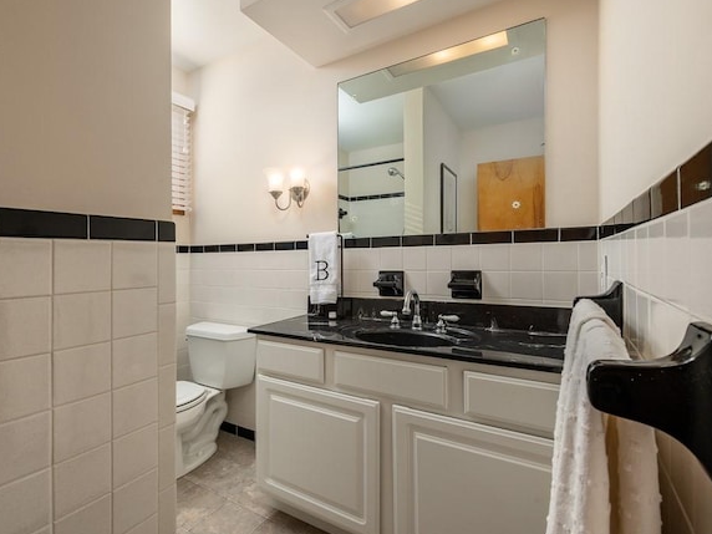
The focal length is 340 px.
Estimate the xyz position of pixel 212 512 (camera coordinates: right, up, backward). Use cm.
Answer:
(-67, -113, -154)

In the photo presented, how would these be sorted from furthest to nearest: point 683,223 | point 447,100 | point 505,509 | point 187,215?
point 187,215 → point 447,100 → point 505,509 → point 683,223

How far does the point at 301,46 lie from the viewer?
175cm

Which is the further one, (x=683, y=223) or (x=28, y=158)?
(x=28, y=158)

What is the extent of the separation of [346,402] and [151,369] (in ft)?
2.30

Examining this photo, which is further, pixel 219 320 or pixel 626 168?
pixel 219 320

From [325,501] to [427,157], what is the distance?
5.26ft

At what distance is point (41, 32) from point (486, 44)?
1605mm

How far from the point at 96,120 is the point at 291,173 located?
1.25 meters

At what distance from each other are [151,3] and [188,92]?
5.93 ft

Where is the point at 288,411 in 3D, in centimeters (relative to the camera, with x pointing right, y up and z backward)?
(-29, -61, -141)

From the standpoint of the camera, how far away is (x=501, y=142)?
155cm

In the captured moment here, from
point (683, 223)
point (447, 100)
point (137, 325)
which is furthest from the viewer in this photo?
point (447, 100)

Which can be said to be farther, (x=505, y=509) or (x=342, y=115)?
(x=342, y=115)

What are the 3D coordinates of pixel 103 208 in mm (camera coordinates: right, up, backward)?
(-602, 139, -776)

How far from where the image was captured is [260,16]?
1.51m

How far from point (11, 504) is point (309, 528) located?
3.84 ft

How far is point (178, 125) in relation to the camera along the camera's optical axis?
236cm

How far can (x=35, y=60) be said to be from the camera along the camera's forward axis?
66 cm

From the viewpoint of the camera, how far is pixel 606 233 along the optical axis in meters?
1.16

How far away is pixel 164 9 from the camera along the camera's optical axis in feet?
2.96

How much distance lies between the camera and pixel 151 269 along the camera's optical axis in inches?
34.2

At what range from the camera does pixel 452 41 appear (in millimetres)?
1608
